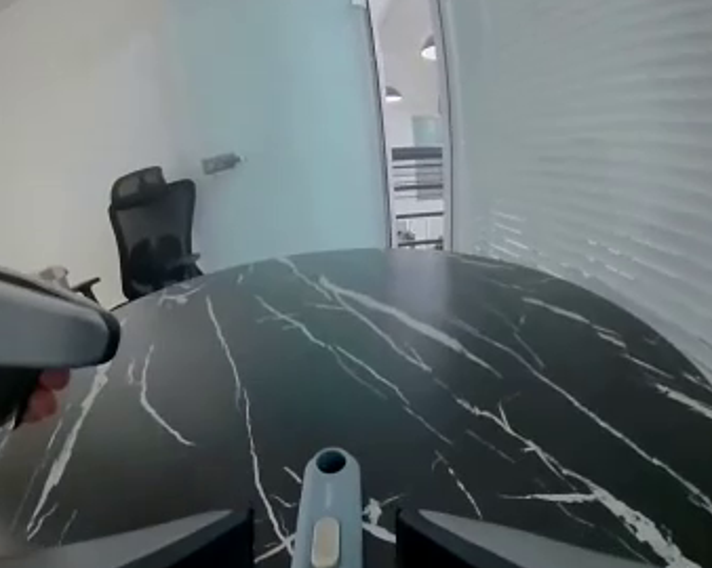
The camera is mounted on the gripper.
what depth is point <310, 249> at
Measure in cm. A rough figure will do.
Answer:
roughly 180 cm
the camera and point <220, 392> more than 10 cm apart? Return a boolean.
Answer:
true
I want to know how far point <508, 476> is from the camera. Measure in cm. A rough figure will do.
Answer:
roughly 14 cm
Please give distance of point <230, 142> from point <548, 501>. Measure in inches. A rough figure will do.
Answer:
roughly 73 in
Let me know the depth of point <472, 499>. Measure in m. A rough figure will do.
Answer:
roughly 0.13 m
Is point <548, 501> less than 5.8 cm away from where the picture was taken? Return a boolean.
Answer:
false
